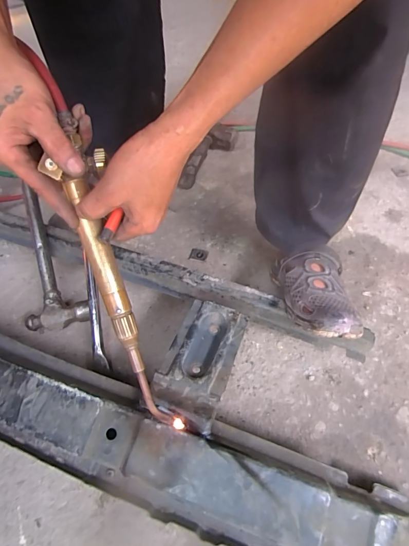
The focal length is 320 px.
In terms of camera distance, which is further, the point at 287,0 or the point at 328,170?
the point at 328,170

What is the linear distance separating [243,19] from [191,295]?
1.323ft

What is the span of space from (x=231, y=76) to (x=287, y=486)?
1.389 ft

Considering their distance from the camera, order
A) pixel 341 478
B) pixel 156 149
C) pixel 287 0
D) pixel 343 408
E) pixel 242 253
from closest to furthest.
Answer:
1. pixel 287 0
2. pixel 156 149
3. pixel 341 478
4. pixel 343 408
5. pixel 242 253

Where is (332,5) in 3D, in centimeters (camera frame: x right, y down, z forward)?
(8.8, -18.3, 21.9)

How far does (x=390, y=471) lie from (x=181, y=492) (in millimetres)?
305

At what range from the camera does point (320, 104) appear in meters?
0.365

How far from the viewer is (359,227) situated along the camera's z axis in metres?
0.727

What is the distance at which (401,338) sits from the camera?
0.570 m

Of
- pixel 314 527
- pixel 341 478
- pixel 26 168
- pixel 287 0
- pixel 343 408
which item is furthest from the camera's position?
pixel 343 408

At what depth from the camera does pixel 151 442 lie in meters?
0.388

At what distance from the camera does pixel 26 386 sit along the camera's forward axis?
0.423 metres

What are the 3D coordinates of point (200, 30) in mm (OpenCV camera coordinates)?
(-21, -1328, 1749)

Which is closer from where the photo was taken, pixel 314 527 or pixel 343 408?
pixel 314 527

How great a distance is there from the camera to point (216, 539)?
38.5cm

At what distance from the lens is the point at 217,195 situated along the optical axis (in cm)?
81.7

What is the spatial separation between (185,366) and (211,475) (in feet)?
0.438

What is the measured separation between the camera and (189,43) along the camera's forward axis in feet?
5.706

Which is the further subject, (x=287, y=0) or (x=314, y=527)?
(x=314, y=527)

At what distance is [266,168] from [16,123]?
349mm

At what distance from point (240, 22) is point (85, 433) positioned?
44.8 centimetres

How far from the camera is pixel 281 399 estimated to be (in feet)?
1.700

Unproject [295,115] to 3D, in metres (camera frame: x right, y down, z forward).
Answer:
(0.116, -0.201, 0.408)
